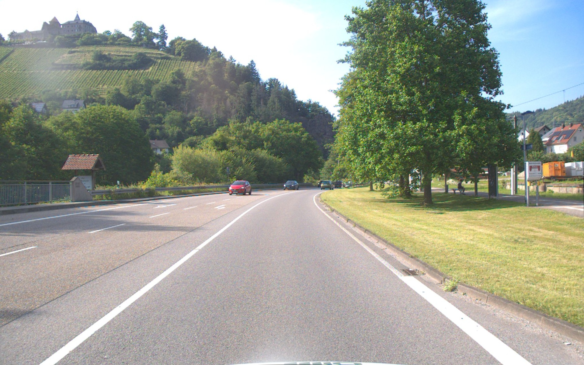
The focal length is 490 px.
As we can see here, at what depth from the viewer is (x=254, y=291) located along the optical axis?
692 cm

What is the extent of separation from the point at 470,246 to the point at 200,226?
9.11m

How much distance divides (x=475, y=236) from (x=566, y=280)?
5596 millimetres

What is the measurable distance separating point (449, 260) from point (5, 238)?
35.4 feet

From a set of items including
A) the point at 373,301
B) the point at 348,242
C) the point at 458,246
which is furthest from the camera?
the point at 348,242

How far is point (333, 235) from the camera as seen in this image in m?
14.1

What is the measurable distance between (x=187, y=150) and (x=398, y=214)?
156ft

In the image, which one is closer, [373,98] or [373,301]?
[373,301]

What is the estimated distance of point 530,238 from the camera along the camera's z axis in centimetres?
1227

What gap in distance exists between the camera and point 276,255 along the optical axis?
33.6 feet

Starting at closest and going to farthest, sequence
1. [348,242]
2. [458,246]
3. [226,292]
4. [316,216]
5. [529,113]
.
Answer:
[226,292] < [458,246] < [348,242] < [316,216] < [529,113]

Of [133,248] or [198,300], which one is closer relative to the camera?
[198,300]

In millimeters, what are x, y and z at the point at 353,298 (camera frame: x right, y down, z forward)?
(757, 1521, 6601)

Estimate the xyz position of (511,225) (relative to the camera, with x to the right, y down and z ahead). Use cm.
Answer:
(695, 142, 1594)

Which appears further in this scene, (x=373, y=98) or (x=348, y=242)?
(x=373, y=98)

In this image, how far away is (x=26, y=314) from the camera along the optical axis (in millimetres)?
5460

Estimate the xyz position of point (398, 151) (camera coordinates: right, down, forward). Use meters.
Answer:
(5.15, -1.38, 25.00)

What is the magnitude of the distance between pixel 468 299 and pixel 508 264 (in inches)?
112

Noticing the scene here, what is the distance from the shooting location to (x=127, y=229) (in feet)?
50.0

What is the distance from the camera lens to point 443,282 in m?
7.47

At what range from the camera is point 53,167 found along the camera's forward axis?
59.7 meters

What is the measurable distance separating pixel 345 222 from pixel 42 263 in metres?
11.7

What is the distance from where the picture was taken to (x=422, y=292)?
6.93 m
